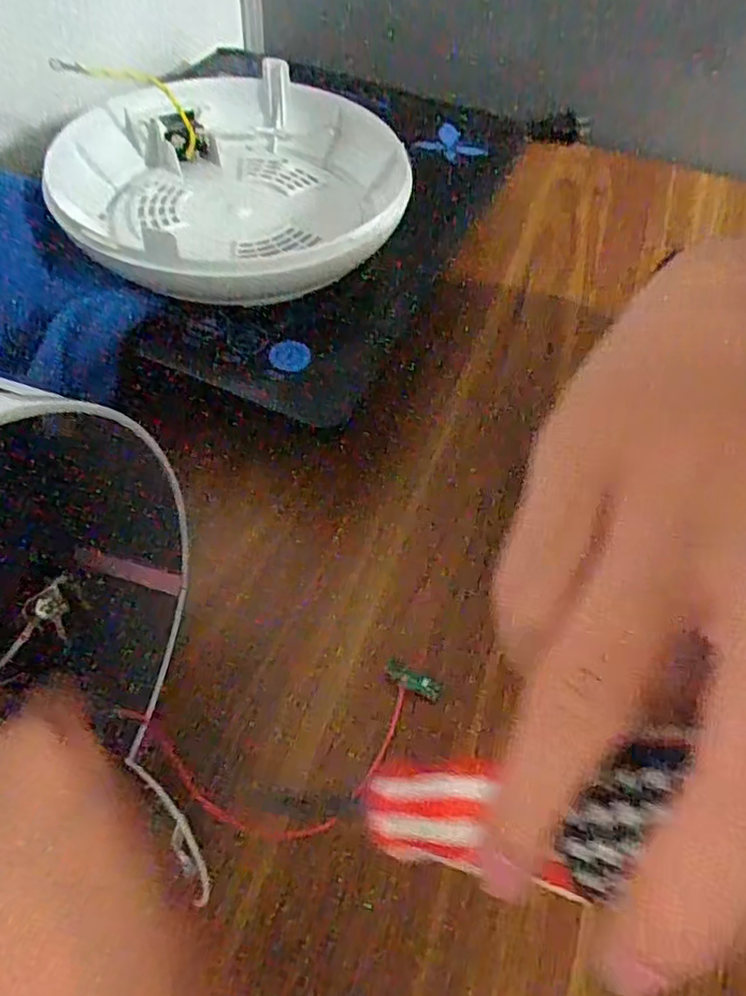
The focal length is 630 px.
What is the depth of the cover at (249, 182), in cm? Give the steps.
Edge pixels: (52, 218), (409, 158)
Actual size ≈ 21.9 cm
Size in pixels = √((409 − 52)² + (218 − 158)²) = 362 px
Distance = focal length × actual size / size in pixels = 630 × 21.9 / 362 = 38.1 cm
